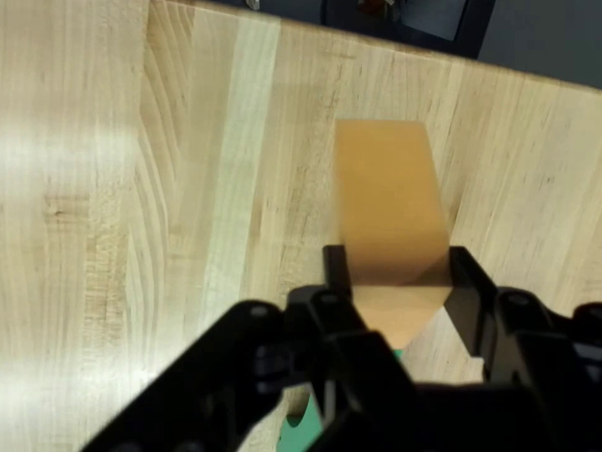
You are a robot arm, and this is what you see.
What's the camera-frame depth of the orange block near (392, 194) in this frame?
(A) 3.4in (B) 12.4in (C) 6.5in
(C) 6.5in
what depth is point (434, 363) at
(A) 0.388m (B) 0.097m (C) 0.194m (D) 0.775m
(A) 0.388m
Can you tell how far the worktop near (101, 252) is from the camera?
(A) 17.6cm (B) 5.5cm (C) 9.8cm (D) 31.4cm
(D) 31.4cm
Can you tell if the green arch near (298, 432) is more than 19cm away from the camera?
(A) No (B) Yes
(B) Yes
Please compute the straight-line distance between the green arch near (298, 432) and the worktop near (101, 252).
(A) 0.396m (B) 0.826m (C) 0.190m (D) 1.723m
(C) 0.190m
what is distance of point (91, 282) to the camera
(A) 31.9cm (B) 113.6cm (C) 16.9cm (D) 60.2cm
(A) 31.9cm
